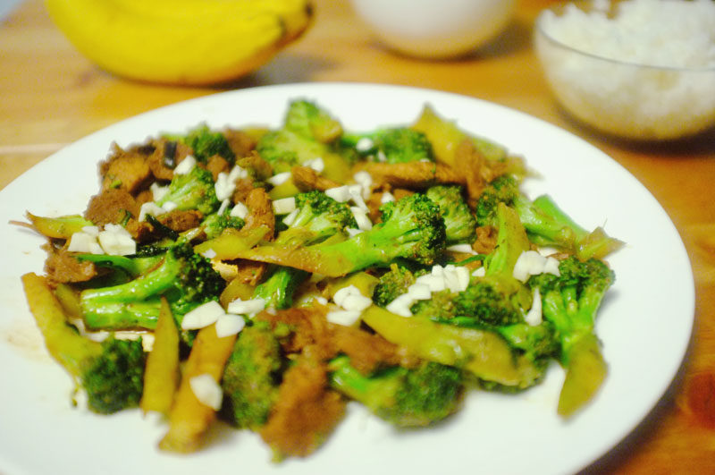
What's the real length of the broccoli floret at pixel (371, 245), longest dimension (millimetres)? Approximately 80 mm.
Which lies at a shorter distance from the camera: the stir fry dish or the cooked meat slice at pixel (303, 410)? The cooked meat slice is closer to the camera.
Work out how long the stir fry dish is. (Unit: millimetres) I'd say 216 mm.
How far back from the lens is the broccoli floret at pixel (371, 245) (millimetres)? The depth is 275 mm.
